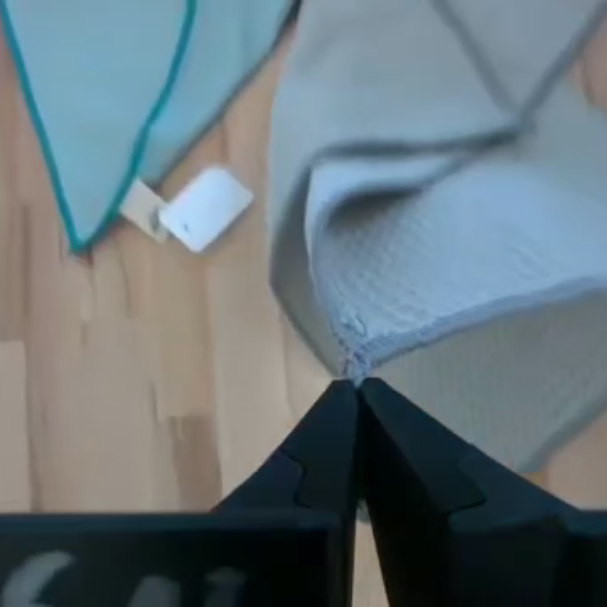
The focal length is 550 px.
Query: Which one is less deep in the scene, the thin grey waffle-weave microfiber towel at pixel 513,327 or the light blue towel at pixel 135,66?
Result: the thin grey waffle-weave microfiber towel
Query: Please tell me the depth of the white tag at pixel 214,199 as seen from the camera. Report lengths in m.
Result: 0.327 m
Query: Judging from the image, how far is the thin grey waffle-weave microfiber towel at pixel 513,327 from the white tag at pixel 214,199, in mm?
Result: 183 mm
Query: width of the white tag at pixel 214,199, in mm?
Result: 49 mm
